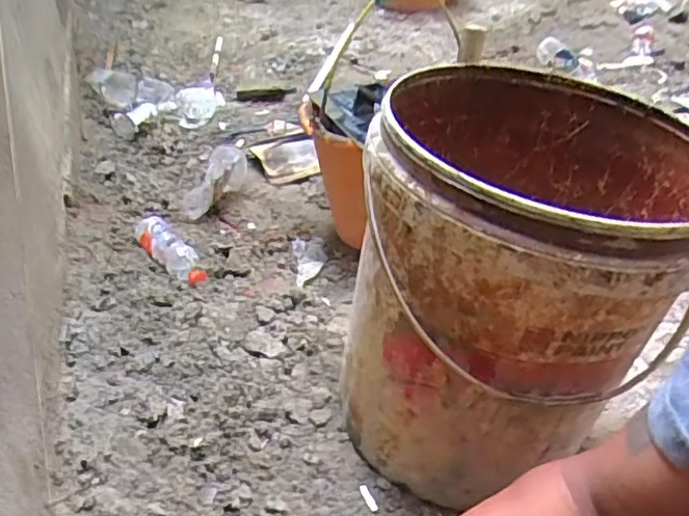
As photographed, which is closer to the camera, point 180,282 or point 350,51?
point 180,282

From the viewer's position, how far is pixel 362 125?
90.7 centimetres

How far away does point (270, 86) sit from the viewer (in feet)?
4.855

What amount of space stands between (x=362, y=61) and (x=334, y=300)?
2.872ft

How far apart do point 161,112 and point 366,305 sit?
0.957 meters

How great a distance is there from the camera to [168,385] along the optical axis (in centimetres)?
70.5

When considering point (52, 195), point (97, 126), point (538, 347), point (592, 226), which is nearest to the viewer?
point (592, 226)

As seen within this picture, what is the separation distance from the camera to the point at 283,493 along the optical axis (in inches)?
25.54

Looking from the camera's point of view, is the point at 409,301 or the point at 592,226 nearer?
the point at 592,226

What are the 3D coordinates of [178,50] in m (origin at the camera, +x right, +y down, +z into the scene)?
(-0.437, -0.546, 1.664)

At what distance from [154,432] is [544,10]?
1.653 metres

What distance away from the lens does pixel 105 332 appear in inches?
29.57

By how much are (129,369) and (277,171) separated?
61.2 centimetres

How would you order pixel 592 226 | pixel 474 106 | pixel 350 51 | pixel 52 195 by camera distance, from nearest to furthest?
pixel 592 226 < pixel 474 106 < pixel 52 195 < pixel 350 51

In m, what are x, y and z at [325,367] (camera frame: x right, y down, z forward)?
(-0.024, 0.136, 0.809)

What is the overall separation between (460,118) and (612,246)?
27.4 centimetres

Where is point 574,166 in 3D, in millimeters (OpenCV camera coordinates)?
(243, -97, 708)

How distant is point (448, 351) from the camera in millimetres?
557

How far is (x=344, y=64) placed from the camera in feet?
5.017

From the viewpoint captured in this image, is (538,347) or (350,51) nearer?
(538,347)

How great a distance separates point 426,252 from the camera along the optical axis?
521 millimetres

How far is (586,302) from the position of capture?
0.494 m

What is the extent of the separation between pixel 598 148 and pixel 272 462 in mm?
468
